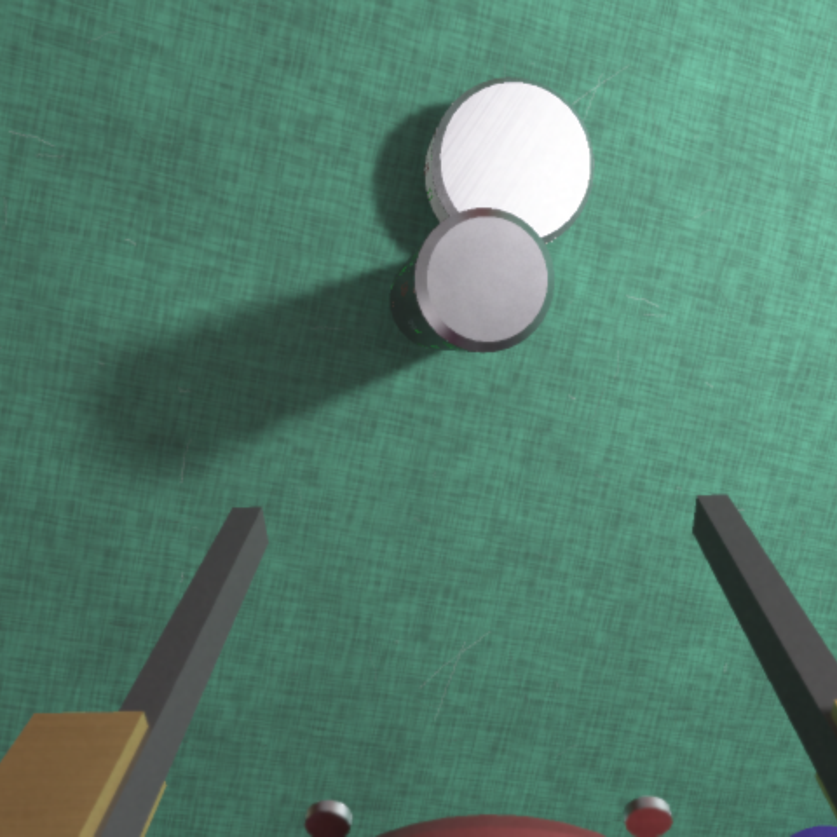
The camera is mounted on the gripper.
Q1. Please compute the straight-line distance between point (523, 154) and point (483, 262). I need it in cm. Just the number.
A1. 13

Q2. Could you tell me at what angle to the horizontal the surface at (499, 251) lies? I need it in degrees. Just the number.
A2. 0

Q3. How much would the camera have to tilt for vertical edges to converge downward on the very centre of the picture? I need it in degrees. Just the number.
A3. 9

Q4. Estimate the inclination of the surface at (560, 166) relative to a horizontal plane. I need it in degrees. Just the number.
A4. 0

